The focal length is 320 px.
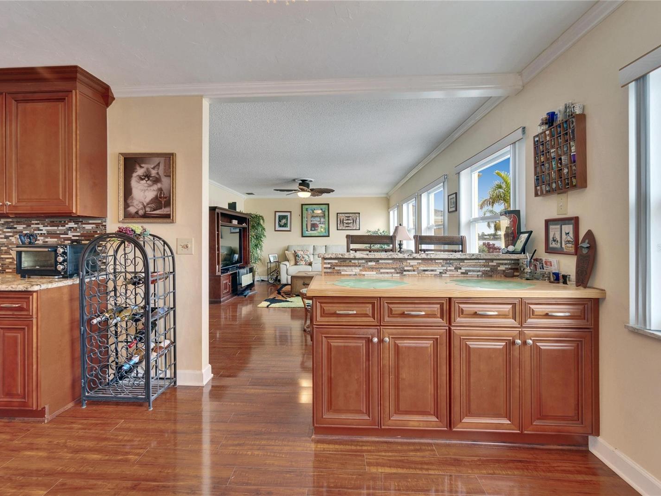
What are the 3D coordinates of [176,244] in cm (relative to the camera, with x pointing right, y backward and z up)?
(-130, -263, 3)

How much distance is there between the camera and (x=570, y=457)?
1772mm

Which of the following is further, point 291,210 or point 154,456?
point 291,210

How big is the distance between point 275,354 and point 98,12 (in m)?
2.99

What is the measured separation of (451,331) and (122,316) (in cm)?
230

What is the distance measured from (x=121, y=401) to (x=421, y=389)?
216 centimetres

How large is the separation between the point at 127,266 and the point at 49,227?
798 millimetres

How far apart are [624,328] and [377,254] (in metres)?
1.49

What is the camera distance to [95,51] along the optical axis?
2.08 meters

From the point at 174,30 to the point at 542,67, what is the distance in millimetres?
2422

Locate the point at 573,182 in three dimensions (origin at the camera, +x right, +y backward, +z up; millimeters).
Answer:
(1459, -1917, 393)

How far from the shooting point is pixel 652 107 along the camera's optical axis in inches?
59.5

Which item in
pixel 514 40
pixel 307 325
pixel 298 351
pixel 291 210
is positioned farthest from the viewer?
pixel 291 210

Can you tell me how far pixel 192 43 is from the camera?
6.59 ft

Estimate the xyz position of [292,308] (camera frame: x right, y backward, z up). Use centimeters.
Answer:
(-67, -554, -107)

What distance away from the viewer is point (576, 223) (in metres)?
1.95

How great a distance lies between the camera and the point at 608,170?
172cm

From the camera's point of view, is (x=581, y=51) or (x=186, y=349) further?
(x=186, y=349)

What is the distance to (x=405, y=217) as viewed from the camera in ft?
24.2

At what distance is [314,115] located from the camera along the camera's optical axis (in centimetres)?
337

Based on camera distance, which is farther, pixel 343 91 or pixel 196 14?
pixel 343 91

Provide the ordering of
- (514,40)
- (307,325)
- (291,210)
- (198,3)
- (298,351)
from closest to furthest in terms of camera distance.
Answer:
(198,3)
(514,40)
(298,351)
(307,325)
(291,210)

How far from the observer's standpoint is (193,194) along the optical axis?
2613 millimetres
